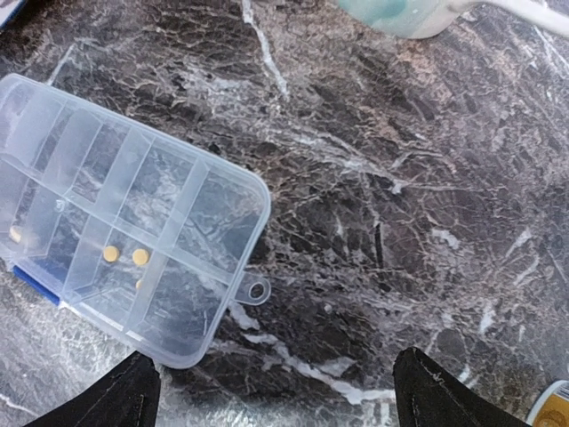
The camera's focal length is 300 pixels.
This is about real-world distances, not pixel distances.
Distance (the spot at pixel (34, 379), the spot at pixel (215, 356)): 9cm
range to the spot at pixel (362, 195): 11cm
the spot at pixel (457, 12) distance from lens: 9cm
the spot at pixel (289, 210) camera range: 11cm
